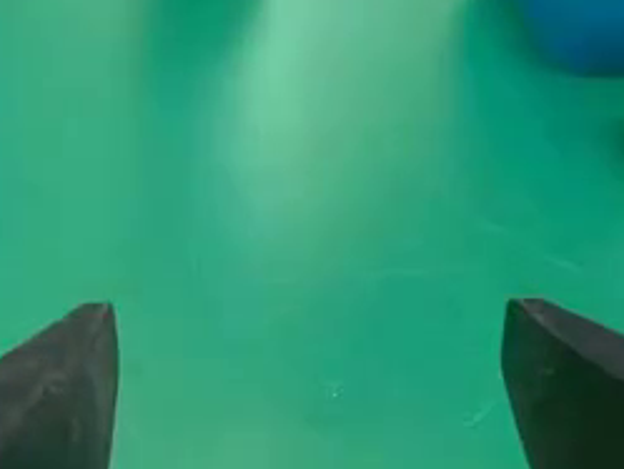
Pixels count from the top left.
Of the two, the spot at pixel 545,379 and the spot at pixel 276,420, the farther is the spot at pixel 276,420.
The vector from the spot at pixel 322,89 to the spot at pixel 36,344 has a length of 12.5 inches.
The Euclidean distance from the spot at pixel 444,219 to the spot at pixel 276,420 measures 4.8 inches.
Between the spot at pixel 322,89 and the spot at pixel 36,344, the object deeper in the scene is the spot at pixel 322,89.
